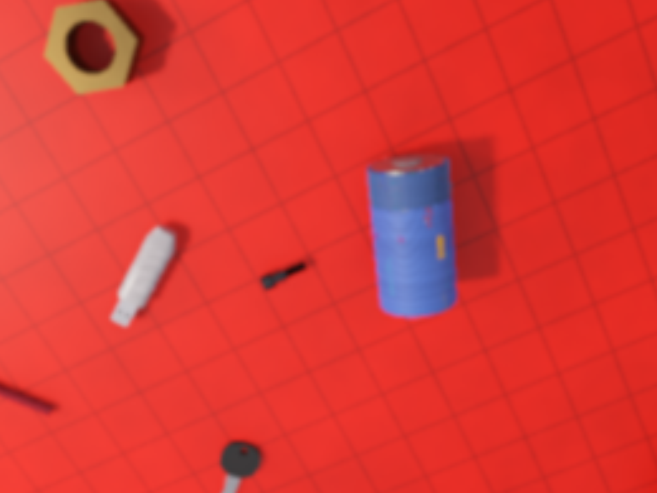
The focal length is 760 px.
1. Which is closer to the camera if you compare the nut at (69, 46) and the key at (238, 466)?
nut
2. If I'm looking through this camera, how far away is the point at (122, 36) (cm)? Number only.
29.6
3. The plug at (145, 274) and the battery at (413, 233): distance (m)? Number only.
0.119
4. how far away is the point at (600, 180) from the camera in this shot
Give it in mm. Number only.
333
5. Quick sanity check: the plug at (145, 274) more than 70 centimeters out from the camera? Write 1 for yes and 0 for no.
0
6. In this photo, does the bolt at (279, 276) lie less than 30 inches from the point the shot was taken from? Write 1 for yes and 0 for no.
1
